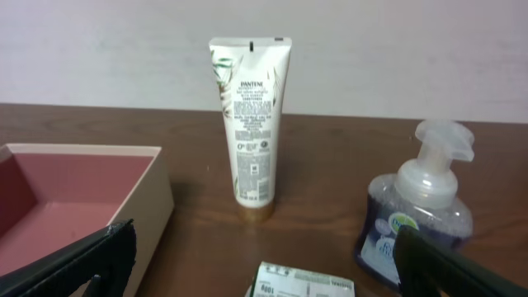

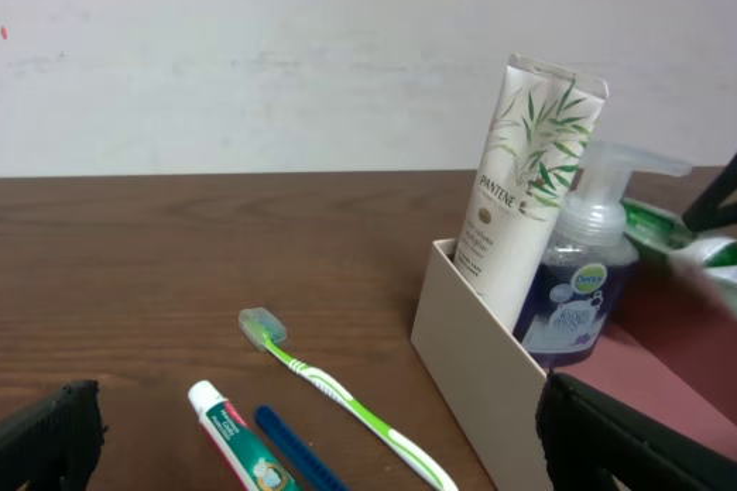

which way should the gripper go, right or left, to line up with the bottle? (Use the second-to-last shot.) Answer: right
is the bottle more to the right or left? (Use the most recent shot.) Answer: right
